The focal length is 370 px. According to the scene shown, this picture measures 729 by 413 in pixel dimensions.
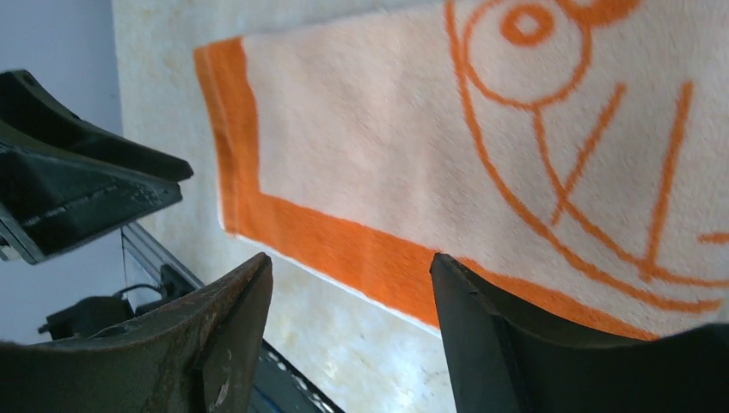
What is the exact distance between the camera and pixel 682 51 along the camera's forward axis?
5.55 inches

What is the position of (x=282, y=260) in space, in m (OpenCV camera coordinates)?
(-0.078, 0.048, 0.350)

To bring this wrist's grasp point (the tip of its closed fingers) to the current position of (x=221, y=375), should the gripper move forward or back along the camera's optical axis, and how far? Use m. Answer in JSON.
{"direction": "back", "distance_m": 0.057}

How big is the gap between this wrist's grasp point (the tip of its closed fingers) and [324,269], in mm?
140

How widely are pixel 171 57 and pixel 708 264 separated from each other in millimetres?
514

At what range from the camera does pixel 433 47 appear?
0.205 meters

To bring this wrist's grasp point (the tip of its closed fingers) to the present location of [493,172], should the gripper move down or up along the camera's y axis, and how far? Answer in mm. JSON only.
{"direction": "up", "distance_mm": 39}

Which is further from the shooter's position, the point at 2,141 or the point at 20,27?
the point at 20,27

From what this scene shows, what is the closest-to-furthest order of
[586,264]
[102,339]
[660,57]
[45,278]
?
[102,339] → [660,57] → [586,264] → [45,278]

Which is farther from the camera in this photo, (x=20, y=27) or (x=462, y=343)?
(x=20, y=27)

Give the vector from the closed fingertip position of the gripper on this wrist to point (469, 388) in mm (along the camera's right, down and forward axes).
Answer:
(33, 29, -48)

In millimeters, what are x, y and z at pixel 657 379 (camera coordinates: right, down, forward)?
(34, 20, 43)

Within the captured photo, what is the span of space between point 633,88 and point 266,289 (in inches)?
6.63

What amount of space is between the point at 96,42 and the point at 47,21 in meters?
0.060

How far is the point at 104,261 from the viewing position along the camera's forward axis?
703 millimetres

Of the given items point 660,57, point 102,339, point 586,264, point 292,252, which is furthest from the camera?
point 292,252

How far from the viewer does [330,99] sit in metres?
0.261

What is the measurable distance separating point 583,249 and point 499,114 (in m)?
0.076

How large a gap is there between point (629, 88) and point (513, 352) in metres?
0.138

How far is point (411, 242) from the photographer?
23.3cm

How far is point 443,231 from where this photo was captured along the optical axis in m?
0.218

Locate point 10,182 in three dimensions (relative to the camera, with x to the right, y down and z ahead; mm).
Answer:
(-189, -14, 196)

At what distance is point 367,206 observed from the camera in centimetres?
25.2

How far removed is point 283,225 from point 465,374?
0.757 feet

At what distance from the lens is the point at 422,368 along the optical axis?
0.843ft

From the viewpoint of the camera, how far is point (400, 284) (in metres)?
0.241

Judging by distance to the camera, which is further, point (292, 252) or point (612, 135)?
point (292, 252)
